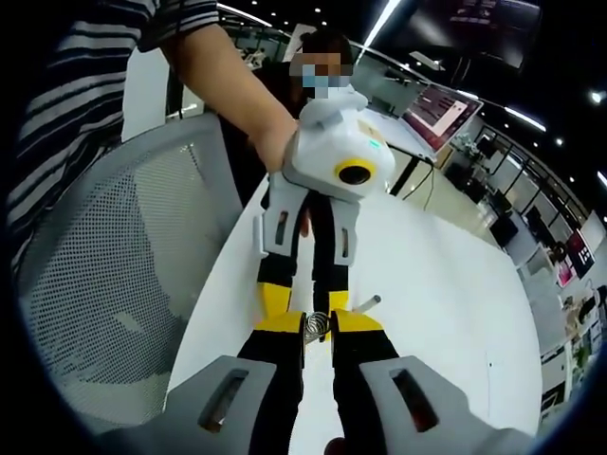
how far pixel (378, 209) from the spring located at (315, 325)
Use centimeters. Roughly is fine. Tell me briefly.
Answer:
The direct distance between pixel (378, 209) and the spring located at (315, 325) works out to 41cm.
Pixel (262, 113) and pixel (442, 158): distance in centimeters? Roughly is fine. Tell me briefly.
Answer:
Pixel (262, 113) and pixel (442, 158) sit about 520cm from each other.
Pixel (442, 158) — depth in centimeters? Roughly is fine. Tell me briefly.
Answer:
In camera coordinates, pixel (442, 158) has a depth of 395cm.
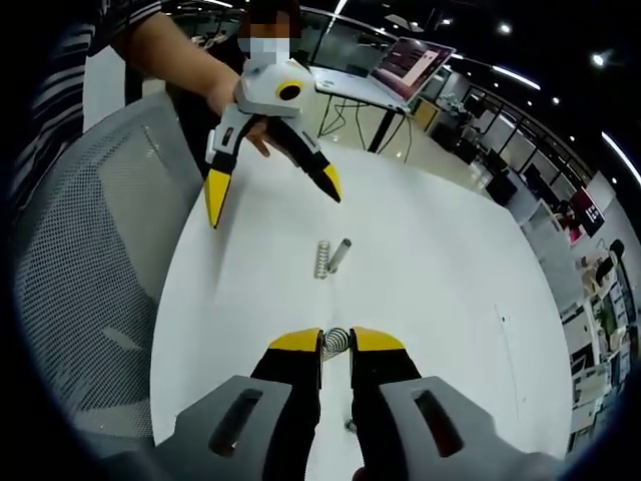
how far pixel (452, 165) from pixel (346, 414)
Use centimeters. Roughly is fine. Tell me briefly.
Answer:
The direct distance between pixel (452, 165) and pixel (346, 414) works out to 430cm.
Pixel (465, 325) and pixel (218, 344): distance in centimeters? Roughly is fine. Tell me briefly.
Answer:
Pixel (465, 325) and pixel (218, 344) sit about 36cm from each other.
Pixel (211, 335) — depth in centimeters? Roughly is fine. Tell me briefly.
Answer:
In camera coordinates, pixel (211, 335) has a depth of 18cm.
